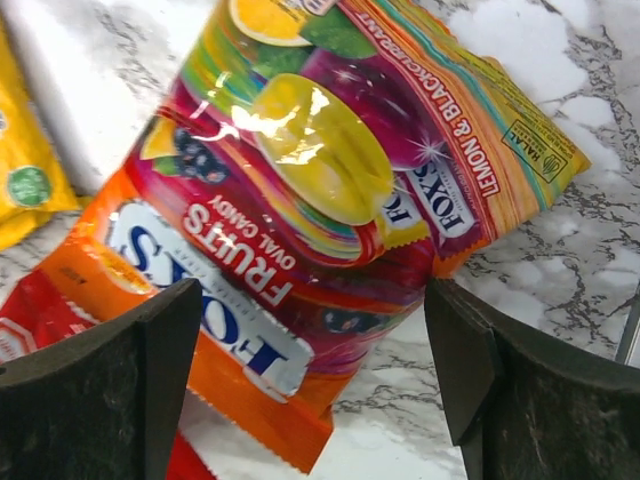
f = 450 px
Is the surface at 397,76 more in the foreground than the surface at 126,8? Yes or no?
yes
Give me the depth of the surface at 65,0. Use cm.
Maybe 17.5 cm.
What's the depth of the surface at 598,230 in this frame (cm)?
It's 16.5 cm away.
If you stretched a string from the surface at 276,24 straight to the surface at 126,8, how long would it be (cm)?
Around 7.5 cm.
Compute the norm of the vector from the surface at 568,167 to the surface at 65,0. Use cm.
Best guess: 19.4 cm.
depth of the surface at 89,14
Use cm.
It's about 17.5 cm away.
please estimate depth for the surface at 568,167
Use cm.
I'd say 13.6 cm.
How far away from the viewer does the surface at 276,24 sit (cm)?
Looks like 13.5 cm.
